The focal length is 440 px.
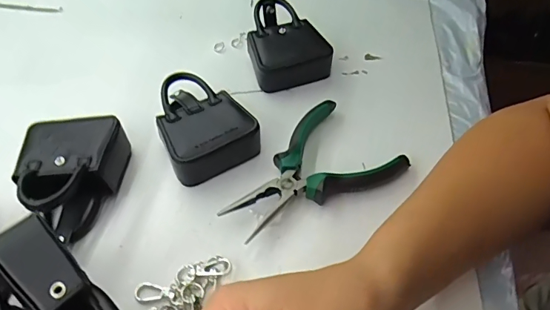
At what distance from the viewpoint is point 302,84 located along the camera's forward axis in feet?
1.44

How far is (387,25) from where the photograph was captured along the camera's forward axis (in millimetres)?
541

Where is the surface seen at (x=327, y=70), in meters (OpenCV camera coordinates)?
(0.054, -0.085, 0.441)

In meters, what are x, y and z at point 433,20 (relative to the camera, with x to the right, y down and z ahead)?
(0.189, -0.160, 0.517)

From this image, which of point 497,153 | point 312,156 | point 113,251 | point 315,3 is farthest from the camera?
point 315,3

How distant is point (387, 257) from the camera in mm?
227

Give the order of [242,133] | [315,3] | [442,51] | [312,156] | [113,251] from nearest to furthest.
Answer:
[113,251] < [242,133] < [312,156] < [442,51] < [315,3]

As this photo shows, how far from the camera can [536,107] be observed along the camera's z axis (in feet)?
1.06

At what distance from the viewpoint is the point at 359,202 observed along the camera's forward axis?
1.158 feet

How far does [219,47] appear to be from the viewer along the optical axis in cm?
47.8

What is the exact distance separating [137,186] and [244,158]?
0.300 ft

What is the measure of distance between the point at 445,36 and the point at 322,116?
19.6 cm

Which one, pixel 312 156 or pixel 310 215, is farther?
pixel 312 156

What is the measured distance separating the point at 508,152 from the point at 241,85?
271 millimetres

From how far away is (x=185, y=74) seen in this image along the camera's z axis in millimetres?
398

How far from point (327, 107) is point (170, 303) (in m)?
0.22

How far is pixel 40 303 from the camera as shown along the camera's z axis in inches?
9.15

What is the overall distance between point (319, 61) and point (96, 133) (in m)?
0.22

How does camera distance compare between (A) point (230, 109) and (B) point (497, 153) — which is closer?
(B) point (497, 153)

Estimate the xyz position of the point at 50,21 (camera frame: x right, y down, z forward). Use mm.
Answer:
(-269, -159, 522)

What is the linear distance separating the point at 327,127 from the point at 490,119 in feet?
0.47

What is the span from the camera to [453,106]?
42.1 centimetres
